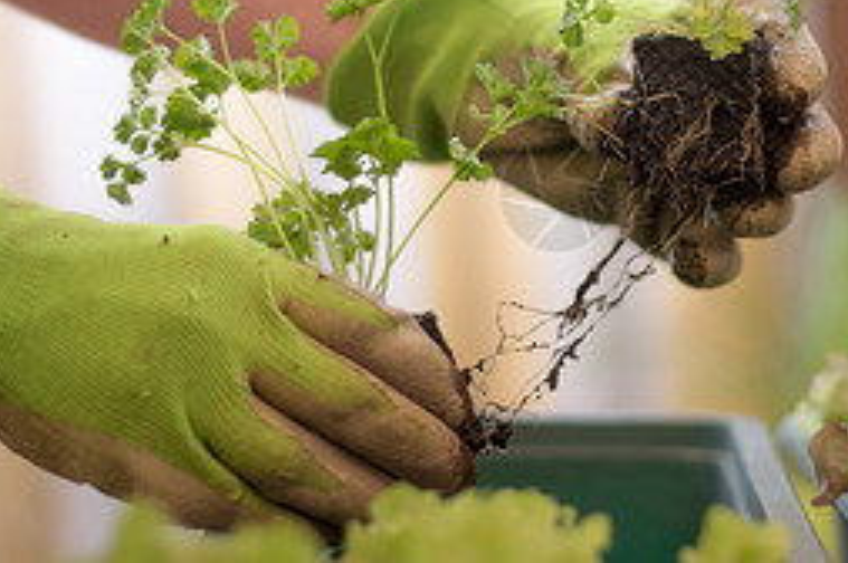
Operator: What is the Euclidean distance between the clump of dirt at (702, 122) and the green gardening glove at (574, 142)?
1. 42 millimeters
2. 183 millimeters
3. 69 millimeters
4. 112 millimeters
Robot: 3
Operator: Compared to 30 millimeters, is the clump of dirt at (702, 122) wider?
1. No
2. Yes
Robot: 2
Operator: what depth is the clump of dirt at (702, 122) at
1. 150 millimeters
2. 315 millimeters
3. 72 millimeters
4. 659 millimeters
Robot: 4
